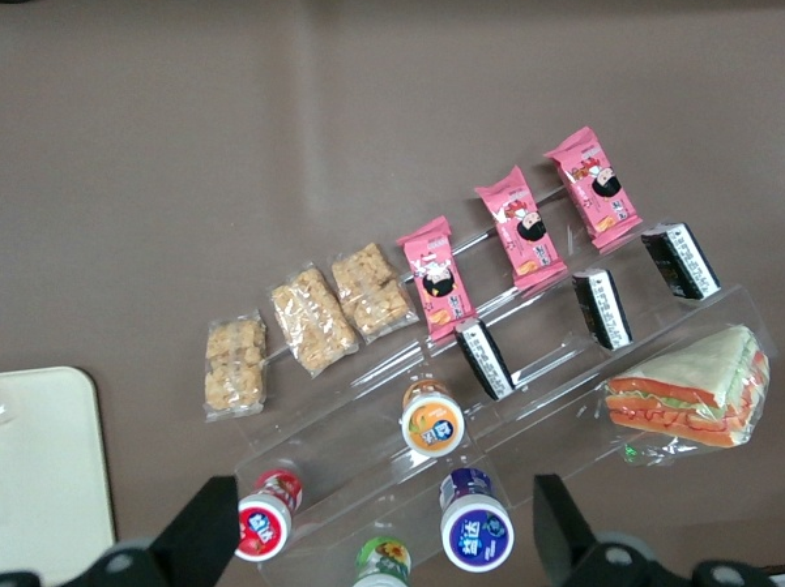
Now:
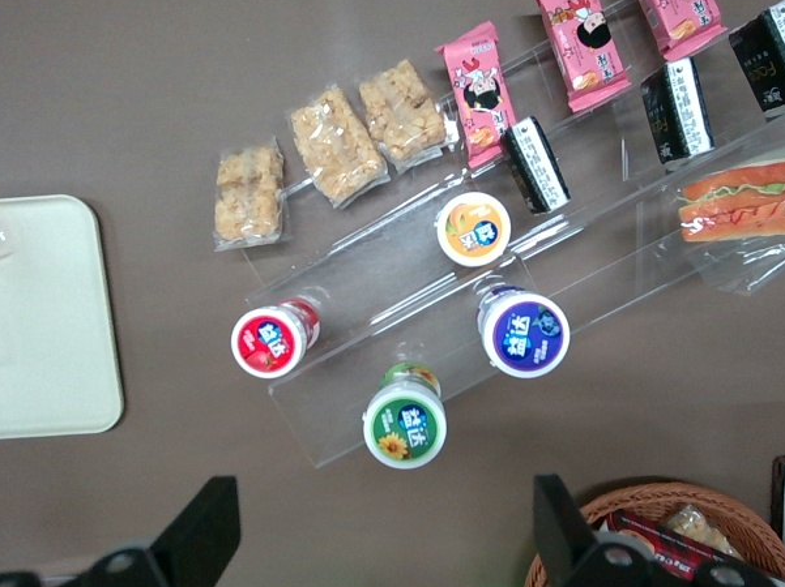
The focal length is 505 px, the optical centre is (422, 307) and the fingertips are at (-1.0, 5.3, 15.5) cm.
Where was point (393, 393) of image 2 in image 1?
out of view
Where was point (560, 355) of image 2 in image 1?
[507, 550]
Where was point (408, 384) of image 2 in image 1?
[380, 578]
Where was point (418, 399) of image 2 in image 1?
out of view
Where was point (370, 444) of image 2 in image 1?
out of view
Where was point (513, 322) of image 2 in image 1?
[466, 527]
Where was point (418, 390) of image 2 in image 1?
[389, 585]
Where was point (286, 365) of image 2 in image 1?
[274, 549]
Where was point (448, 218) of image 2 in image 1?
[411, 418]
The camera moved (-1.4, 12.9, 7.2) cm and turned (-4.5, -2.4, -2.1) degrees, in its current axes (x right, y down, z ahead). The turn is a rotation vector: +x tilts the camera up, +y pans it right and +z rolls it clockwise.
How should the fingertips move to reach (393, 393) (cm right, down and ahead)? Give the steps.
Same point in image 1: out of view, so can't triangulate
Depth by eye ~ 32.8 cm
Right of the camera = (x - centre x) * depth / focal length = (393 - 422) * 32.8 / 505 = -1.9 cm
Down from the camera = (y - centre y) * depth / focal length = (393 - 307) * 32.8 / 505 = 5.6 cm
From the fingertips = (right, down, depth) - fingertips = (-1.9, 5.6, 32.8) - (-1.0, 5.3, 15.5) = (-0.9, 0.3, 17.3) cm
If I closed now, would that point be between the fingertips? no
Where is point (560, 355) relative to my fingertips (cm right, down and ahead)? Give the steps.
Same point in image 1: (507, 550)
Lens distortion: small
With the camera's turn undone = (507, 550) rotated by (4.5, 2.4, 2.1) degrees = (518, 508)
Disparity in y = 508 - 355 = 153 px
Pixels from centre = 508 - 307 = 201 px
Depth = (focal length * move down - pixels from centre * move ahead) / disparity = (505 * 12.9 - 201 * 7.2) / 153 = (6514.5 - 1447.2) / 153 = 5067.3 / 153 = 33.1 cm
Right of the camera = (x - centre x) * depth / focal length = (560 - 422) * 33.1 / 505 = 9.0 cm
Down from the camera = (y - centre y) * depth / focal length = (355 - 307) * 33.1 / 505 = 3.1 cm
From the fingertips = (right, down, depth) - fingertips = (9.0, 3.1, 33.1) - (-1.0, 5.3, 15.5) = (10.0, -2.2, 17.6) cm
If I closed now, would that point be between the fingertips? no
